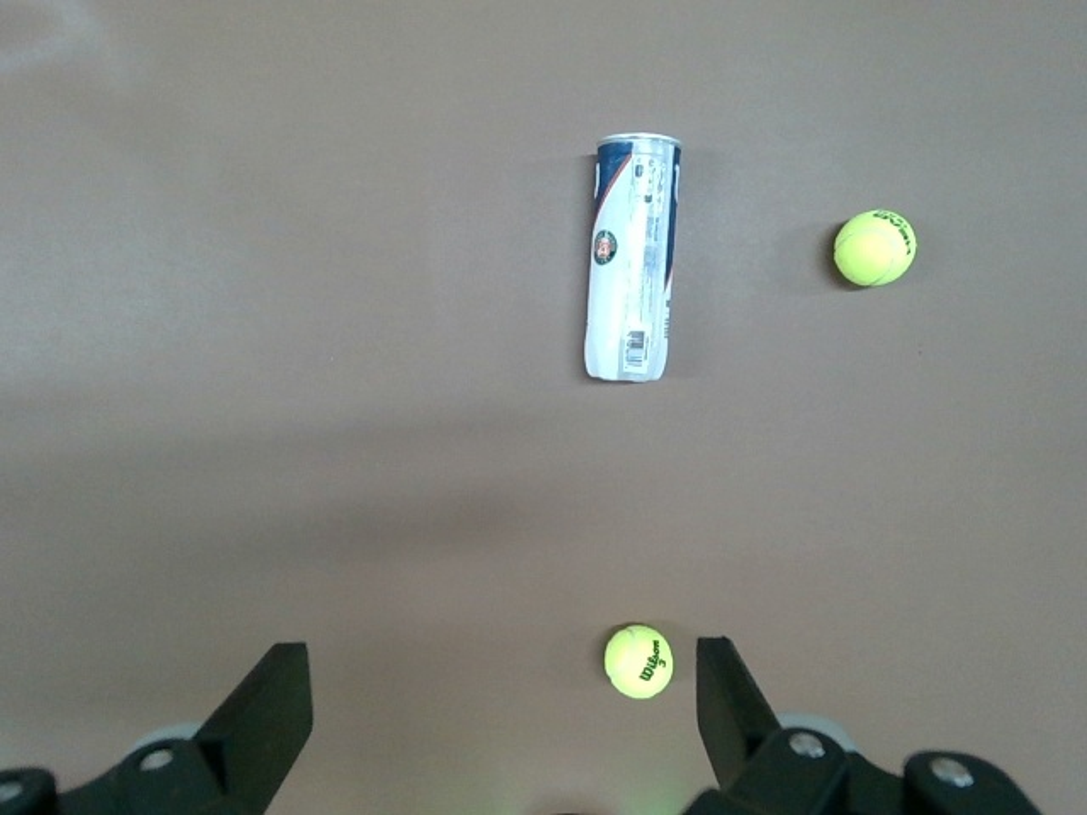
Q1. Could a parallel gripper set to 7 in close around the can? Return a boolean.
A1. true

Q2. real length of the can? (Unit: inches) Answer in a sentence.
A2. I make the can about 8.3 in.

